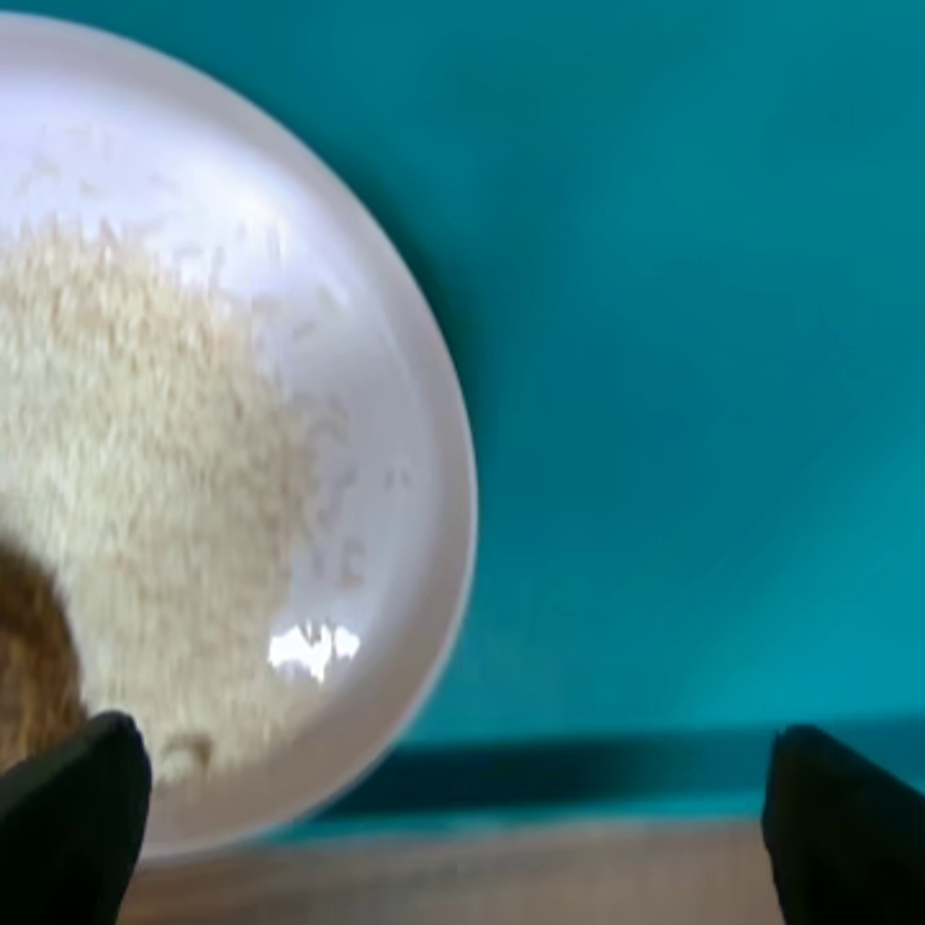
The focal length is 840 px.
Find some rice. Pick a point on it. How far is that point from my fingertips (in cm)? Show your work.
Where the fingertips would meet: pixel (452, 760), depth ≈ 9.5 cm
Rice: pixel (93, 427), depth ≈ 18.1 cm
Ahead = object depth − fingertip depth = 18.1 − 9.5 = 8.6 cm
Right of the fingertips ≈ -7.9 cm
Down from the fingertips ≈ -4.2 cm
Straight-line distance = √(ahead² + right² + down²) = √(8.6² + (-7.9)² + (-4.2)²) = 12.4 cm
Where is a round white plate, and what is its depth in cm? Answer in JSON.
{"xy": [14, 114], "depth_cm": 16.3}
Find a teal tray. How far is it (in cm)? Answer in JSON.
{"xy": [844, 245], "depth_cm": 17.7}
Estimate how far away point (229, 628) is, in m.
0.20
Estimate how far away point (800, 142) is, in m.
0.17
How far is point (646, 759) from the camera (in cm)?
21.4
